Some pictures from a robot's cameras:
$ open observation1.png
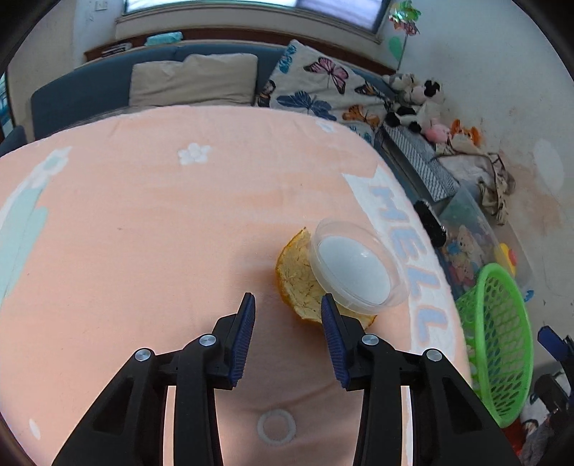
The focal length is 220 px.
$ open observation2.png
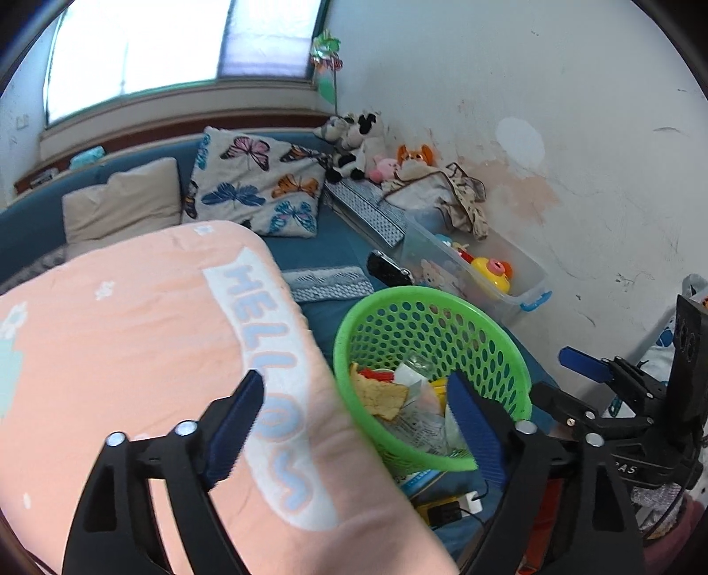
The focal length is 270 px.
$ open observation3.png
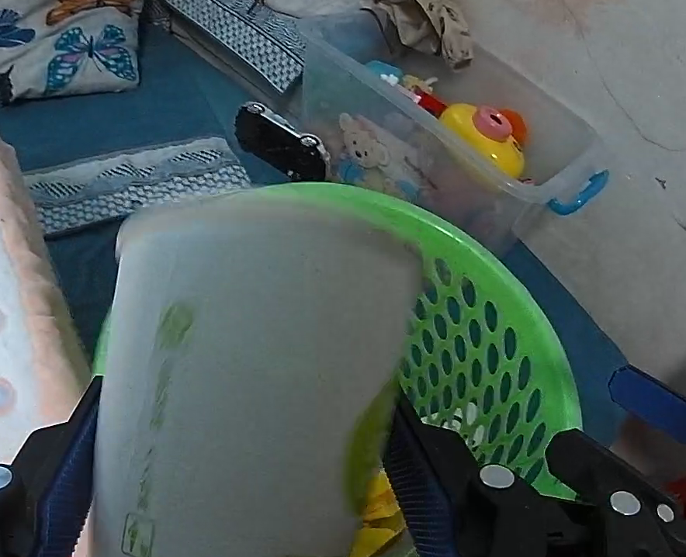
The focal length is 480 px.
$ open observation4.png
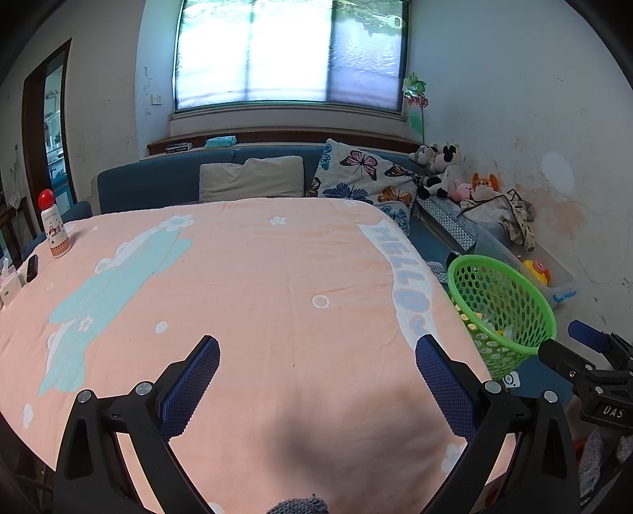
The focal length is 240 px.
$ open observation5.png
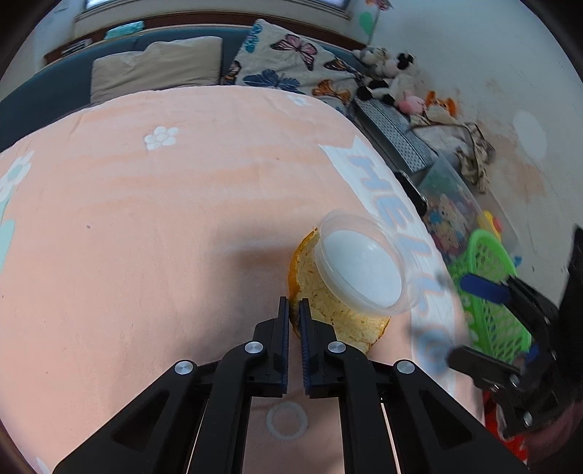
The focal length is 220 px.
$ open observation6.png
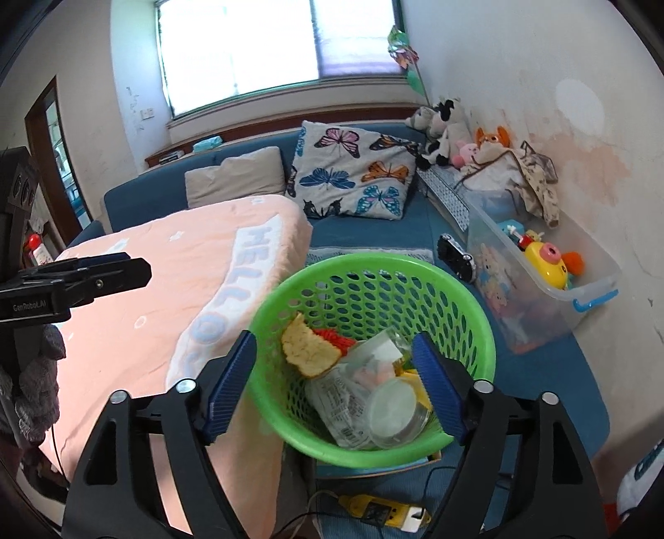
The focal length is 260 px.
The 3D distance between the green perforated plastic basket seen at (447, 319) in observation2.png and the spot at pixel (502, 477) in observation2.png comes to 0.379 m.
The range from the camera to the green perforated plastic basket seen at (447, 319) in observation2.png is 0.419 m.
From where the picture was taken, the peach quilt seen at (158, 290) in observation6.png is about 0.369 m away.
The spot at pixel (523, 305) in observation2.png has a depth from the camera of 0.594 m.
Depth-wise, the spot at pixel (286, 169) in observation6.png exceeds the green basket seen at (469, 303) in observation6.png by 0.973 m.
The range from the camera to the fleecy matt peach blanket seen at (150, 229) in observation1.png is 0.162 m.
